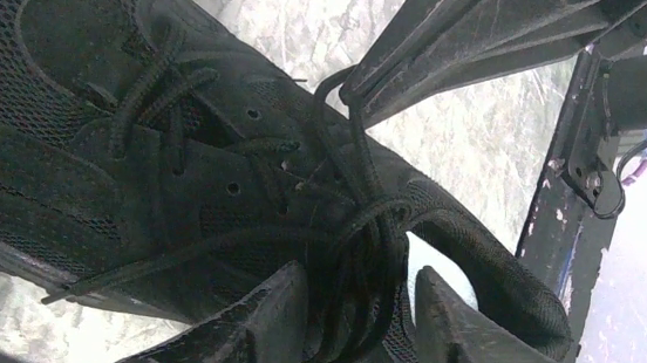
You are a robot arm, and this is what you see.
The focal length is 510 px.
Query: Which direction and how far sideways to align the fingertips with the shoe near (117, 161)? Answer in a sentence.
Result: Relative to the jaws, the side-to-side position of the shoe near (117, 161) is 0.063 m to the left.
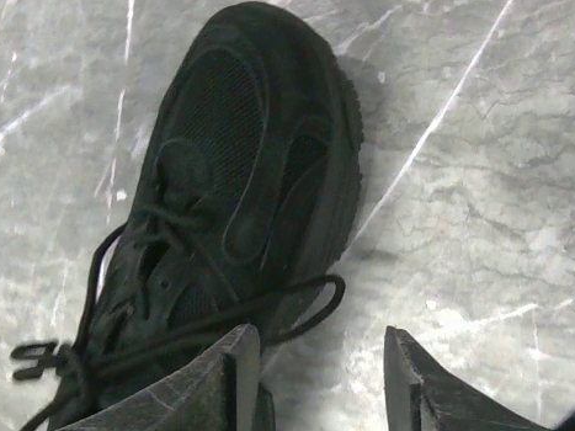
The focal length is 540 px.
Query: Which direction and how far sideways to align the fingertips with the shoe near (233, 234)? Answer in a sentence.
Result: Relative to the jaws, the side-to-side position of the shoe near (233, 234) is 0.038 m to the left.
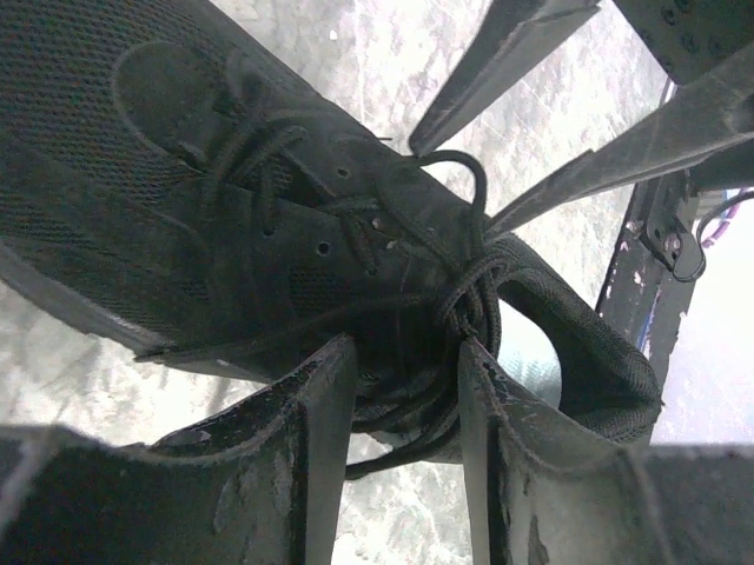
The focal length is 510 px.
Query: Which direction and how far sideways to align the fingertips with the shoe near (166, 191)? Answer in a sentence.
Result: Relative to the jaws, the side-to-side position of the shoe near (166, 191) is 0.060 m to the left.
